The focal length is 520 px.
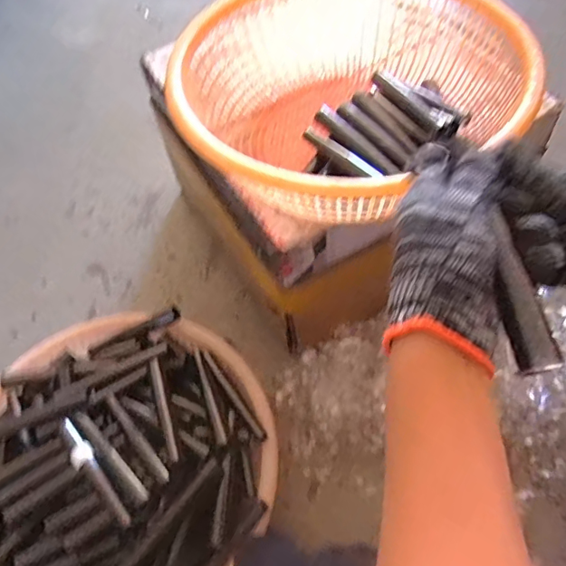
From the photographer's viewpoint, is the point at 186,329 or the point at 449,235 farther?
the point at 186,329

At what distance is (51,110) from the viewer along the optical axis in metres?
1.215

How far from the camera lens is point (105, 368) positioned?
69.6cm

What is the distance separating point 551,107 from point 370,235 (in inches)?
12.93

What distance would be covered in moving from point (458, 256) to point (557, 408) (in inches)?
23.86

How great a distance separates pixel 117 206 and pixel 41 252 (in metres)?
0.160

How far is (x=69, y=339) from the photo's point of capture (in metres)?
0.750

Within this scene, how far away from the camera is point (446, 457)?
0.230 m

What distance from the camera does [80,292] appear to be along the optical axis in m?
0.915

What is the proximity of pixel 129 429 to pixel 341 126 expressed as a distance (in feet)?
1.477

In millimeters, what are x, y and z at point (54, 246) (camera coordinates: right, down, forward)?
(-415, -67, 956)

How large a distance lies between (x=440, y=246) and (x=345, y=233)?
36.8 centimetres

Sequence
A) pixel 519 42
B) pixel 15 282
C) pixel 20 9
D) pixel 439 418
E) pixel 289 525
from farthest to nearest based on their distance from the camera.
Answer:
pixel 20 9 → pixel 15 282 → pixel 289 525 → pixel 519 42 → pixel 439 418

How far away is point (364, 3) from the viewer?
27.27 inches

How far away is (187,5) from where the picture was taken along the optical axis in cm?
134.8

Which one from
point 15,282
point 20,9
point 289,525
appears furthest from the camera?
point 20,9

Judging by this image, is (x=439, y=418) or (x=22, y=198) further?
(x=22, y=198)

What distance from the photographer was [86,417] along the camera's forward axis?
2.100ft

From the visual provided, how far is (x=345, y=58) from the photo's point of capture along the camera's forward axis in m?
0.737

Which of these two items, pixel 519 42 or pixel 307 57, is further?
pixel 307 57

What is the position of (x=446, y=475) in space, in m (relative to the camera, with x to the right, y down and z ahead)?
(0.072, 0.085, 0.227)

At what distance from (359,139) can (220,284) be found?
1.327ft

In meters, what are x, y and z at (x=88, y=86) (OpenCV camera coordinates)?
(-0.462, -0.468, 1.231)
